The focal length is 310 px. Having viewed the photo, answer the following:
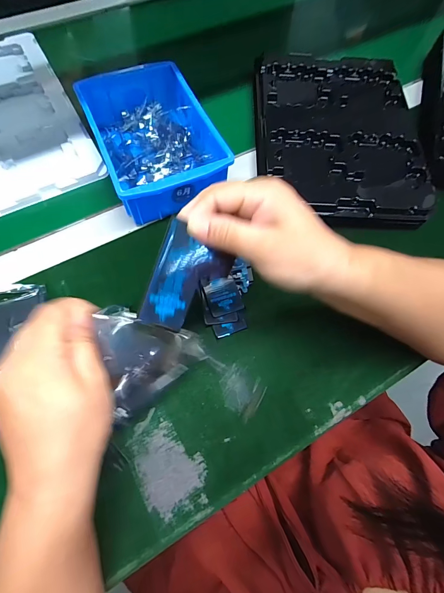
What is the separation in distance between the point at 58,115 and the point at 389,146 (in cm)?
46.4

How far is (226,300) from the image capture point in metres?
0.324

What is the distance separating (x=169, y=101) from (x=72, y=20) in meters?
0.313

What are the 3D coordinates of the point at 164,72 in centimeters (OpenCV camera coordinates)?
(-7.6, -29.5, 40.3)

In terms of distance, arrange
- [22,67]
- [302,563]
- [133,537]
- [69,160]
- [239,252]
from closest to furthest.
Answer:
[239,252] → [302,563] → [133,537] → [69,160] → [22,67]

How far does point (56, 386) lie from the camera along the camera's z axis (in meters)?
0.173

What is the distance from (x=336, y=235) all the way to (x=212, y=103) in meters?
0.405

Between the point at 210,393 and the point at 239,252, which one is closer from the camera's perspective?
the point at 239,252

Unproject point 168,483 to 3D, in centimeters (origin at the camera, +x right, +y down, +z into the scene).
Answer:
(-4.7, 16.5, 26.9)

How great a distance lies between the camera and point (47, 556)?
171mm

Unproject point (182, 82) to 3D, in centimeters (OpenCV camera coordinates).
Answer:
(-5.1, -27.2, 38.8)

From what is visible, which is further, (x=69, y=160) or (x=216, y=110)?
(x=216, y=110)

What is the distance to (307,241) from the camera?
19.6 centimetres

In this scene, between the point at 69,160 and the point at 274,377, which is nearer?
the point at 274,377

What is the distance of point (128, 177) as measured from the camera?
0.389m

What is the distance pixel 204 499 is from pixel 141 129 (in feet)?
1.473

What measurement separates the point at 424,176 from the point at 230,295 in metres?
0.298

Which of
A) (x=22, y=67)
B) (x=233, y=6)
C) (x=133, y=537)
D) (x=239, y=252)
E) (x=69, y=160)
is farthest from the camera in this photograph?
(x=233, y=6)

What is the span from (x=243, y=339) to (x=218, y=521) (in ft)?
0.569

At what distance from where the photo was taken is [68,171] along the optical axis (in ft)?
1.282

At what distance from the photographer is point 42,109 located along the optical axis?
435 mm

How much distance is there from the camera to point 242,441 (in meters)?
0.284

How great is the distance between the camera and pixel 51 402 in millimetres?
171
